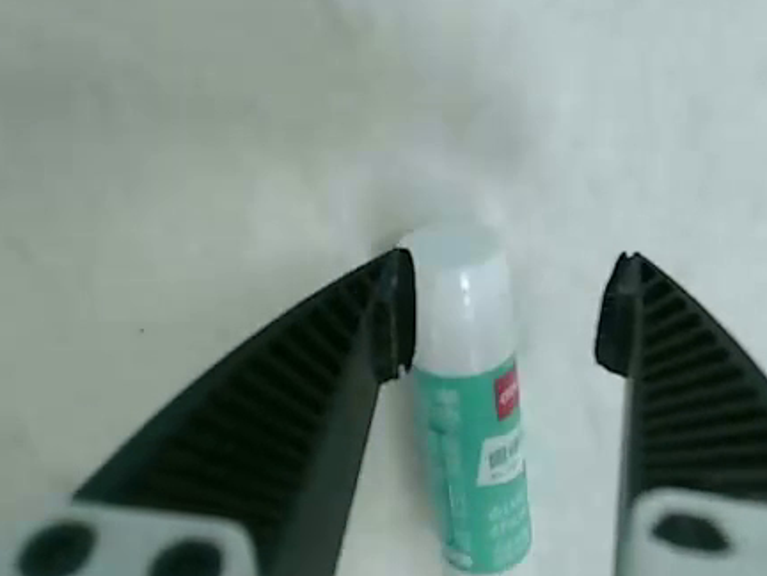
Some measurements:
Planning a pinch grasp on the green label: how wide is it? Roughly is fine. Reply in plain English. The green label has a width of 19 mm.
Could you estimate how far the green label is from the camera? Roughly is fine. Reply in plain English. The green label appears at a camera distance of 148 mm.
